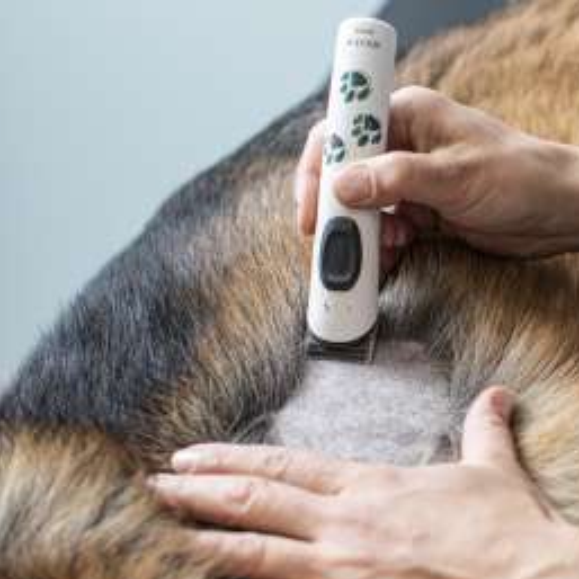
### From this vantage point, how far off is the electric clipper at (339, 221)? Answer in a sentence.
Its depth is about 91.3cm.

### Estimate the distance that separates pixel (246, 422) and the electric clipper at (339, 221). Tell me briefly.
About 9.7cm, straight-line.

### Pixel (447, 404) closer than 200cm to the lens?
Yes

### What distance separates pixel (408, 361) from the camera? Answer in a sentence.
The depth is 92.8cm.

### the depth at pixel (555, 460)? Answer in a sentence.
Pixel (555, 460) sits about 90.0cm away.

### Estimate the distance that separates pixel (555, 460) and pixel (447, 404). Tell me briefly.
Around 5.7cm, point to point.

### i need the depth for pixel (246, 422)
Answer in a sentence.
It's 91.3cm away.

